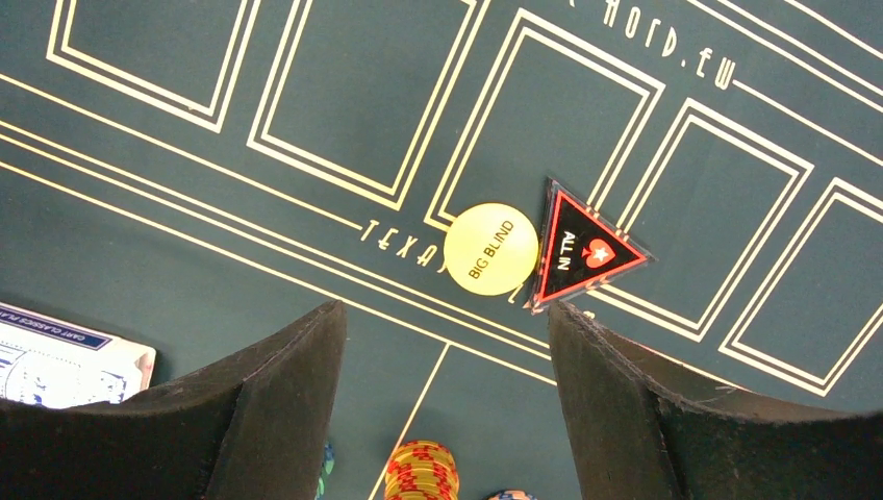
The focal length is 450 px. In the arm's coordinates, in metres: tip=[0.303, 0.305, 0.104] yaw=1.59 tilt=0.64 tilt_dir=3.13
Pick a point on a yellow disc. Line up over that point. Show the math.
Yellow disc: pixel (492, 242)
Where the gripper would land: (440, 276)
Offset right in the picture: about 0.025 m
Offset up in the picture: about 0.020 m
Picture right, in the arm's axes = (cos(yaw), sin(yaw)) = (cos(1.59), sin(1.59)) = (-0.019, 1.000)
Picture up, in the arm's axes = (-sin(yaw), cos(yaw)) = (-1.000, -0.019)
Move = offset right * picture right + offset up * picture up = 0.025 * (-0.019, 1.000) + 0.020 * (-1.000, -0.019) = (-0.020, 0.025) m
New position = tip + move = (0.303, 0.305) + (-0.020, 0.025) = (0.283, 0.330) m
Distance to move = sqrt((-0.020)^2 + 0.025^2) = 0.032 m
Lined up to begin with (within 0.02 m)? 0.032 >= 0.02, so no
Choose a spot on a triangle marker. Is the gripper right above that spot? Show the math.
Triangle marker: pixel (586, 252)
Where the gripper would land: (440, 276)
Offset right in the picture: about 0.073 m
Offset up in the picture: about 0.015 m
Picture right, in the arm's axes = (cos(yaw), sin(yaw)) = (cos(1.59), sin(1.59)) = (-0.019, 1.000)
Picture up, in the arm's axes = (-sin(yaw), cos(yaw)) = (-1.000, -0.019)
Move = offset right * picture right + offset up * picture up = 0.073 * (-0.019, 1.000) + 0.015 * (-1.000, -0.019) = (-0.016, 0.073) m
New position = tip + move = (0.303, 0.305) + (-0.016, 0.073) = (0.287, 0.378) m
Distance to move = sqrt((-0.016)^2 + 0.073^2) = 0.075 m
Lined up (within 0.02 m)? 0.075 >= 0.02, so no
